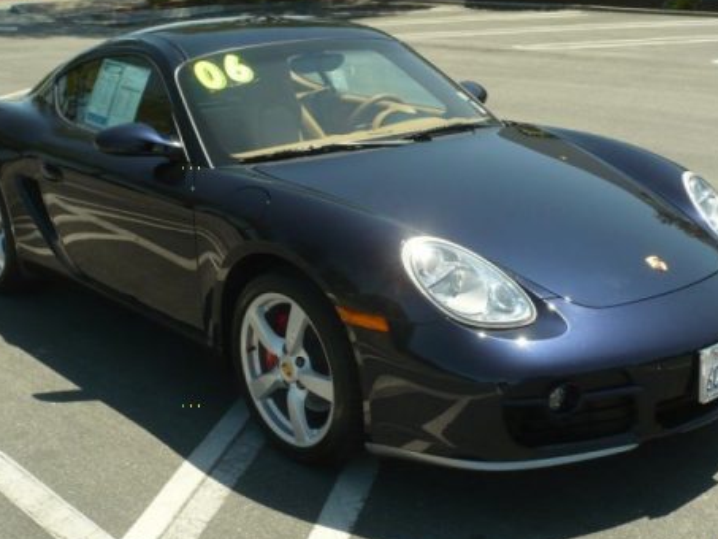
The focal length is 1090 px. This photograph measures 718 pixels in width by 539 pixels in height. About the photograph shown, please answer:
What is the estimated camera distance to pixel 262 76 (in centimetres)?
465

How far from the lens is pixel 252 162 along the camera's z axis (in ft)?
14.0

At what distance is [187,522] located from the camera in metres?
3.60

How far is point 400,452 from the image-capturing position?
11.5 ft

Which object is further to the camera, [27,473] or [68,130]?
[68,130]

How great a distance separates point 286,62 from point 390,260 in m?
1.58

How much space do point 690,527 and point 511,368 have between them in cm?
77

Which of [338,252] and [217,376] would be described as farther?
[217,376]

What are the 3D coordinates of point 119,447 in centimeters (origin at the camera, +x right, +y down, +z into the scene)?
(-90, 67, 414)

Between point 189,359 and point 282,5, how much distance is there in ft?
77.2

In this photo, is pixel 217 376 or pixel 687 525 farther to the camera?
pixel 217 376

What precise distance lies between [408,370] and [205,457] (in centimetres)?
105

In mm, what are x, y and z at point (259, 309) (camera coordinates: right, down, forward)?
(-360, 145, 3946)

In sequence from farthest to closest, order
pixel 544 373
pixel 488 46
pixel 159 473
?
pixel 488 46, pixel 159 473, pixel 544 373

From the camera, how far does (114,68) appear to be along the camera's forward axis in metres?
5.12

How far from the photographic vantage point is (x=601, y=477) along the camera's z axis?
3710 mm

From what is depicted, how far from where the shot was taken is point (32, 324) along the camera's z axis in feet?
18.1

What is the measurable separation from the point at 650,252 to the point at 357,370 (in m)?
1.11

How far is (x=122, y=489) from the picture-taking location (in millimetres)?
3840

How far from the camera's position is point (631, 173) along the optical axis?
454 cm

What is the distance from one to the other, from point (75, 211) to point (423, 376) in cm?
235

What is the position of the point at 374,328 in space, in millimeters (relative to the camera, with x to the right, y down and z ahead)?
(50, 187, 3448)

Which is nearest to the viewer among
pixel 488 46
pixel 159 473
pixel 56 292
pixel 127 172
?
pixel 159 473
